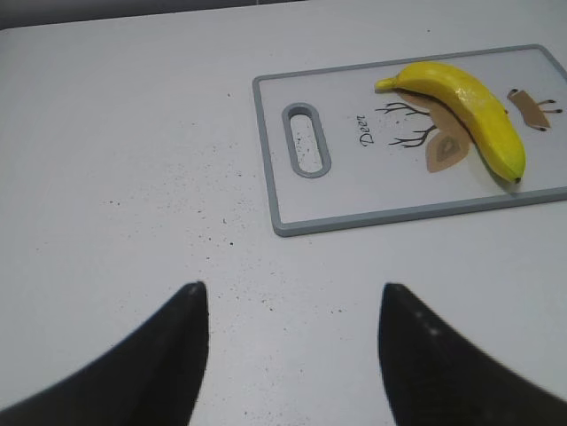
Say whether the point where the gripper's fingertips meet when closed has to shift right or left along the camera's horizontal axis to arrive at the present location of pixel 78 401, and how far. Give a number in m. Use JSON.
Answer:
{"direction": "left", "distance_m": 0.034}

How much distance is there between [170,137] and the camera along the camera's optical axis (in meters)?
0.474

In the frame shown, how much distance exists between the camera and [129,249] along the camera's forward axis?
39.0 centimetres

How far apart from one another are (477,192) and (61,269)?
38.0cm

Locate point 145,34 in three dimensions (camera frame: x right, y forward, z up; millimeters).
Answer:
(-190, 592, 224)

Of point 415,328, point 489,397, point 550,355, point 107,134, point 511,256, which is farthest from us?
point 107,134

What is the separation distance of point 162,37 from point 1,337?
1.342ft

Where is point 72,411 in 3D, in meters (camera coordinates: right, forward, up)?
(-0.031, 0.063, -0.030)

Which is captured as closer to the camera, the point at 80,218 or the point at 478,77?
the point at 80,218

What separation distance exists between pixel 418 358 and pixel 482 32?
584 millimetres

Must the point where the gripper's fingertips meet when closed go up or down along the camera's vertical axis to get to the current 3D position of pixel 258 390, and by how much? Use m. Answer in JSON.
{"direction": "down", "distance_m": 0.104}

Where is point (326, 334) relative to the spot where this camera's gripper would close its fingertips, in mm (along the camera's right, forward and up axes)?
(29, 219, -71)

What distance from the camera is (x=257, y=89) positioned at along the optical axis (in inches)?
20.09

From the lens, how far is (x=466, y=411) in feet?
0.218

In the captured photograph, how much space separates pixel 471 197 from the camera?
1.326 feet

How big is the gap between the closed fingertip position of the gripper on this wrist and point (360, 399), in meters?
0.224

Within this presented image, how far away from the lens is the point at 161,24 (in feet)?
1.987

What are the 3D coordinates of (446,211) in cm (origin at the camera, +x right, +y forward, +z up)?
(14.6, 39.9, -1.0)

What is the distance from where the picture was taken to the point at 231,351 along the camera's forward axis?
0.333 m

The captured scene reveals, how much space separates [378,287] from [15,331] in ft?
0.962

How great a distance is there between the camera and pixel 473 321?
0.341m

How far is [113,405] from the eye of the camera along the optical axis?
0.065m

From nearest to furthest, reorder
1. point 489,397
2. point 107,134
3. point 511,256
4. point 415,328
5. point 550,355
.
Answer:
point 489,397, point 415,328, point 550,355, point 511,256, point 107,134

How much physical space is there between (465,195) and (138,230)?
11.97 inches

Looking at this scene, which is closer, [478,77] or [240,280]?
[240,280]

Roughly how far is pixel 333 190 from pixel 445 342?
33.2 cm
